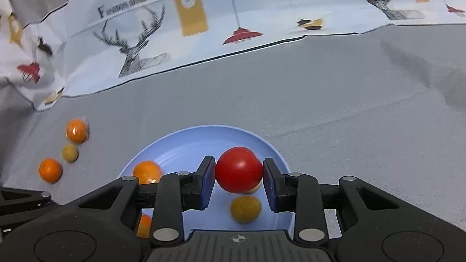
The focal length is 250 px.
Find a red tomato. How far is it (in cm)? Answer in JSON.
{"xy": [238, 170], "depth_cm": 13.3}
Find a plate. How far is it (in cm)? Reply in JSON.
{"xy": [180, 151], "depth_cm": 29.0}
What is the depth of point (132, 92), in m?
0.425
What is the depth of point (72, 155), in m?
0.313
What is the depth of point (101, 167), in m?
0.305
